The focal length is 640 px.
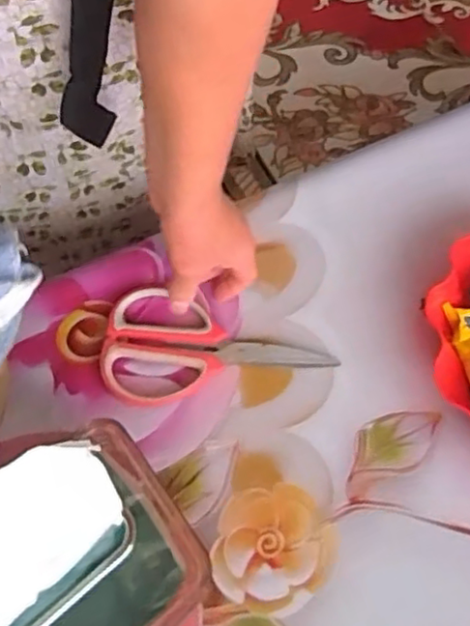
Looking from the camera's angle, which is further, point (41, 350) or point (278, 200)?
point (278, 200)

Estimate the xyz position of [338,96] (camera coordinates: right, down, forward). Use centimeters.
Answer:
(20.2, -41.9, 117.7)

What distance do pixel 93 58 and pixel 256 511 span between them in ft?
1.12

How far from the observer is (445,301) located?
53.5cm

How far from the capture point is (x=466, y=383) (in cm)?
53.0

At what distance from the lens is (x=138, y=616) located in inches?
15.55

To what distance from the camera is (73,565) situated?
39.8 cm

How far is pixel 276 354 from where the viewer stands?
540mm

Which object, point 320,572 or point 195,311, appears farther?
point 195,311

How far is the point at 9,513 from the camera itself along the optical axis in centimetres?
37.5

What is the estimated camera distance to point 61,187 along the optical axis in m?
0.65

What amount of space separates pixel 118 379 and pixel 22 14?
281 millimetres

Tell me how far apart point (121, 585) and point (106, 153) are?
38.2 centimetres

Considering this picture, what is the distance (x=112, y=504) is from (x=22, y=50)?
312 mm

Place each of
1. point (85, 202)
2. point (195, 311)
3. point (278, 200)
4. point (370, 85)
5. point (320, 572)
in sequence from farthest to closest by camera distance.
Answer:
point (370, 85) > point (85, 202) > point (278, 200) > point (195, 311) > point (320, 572)

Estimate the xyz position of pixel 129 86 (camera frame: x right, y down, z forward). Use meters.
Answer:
(-0.093, -0.196, 0.526)

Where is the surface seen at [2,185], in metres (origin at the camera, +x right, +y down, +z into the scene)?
(-0.227, -0.125, 0.610)

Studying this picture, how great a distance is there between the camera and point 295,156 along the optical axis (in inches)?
44.22

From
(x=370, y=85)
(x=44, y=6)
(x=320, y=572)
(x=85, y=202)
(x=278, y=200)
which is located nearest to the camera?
(x=44, y=6)

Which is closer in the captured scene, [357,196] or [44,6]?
[44,6]

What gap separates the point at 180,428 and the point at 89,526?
0.13 m

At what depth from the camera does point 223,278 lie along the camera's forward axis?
1.788ft

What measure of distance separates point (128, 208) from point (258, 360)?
28.9 centimetres
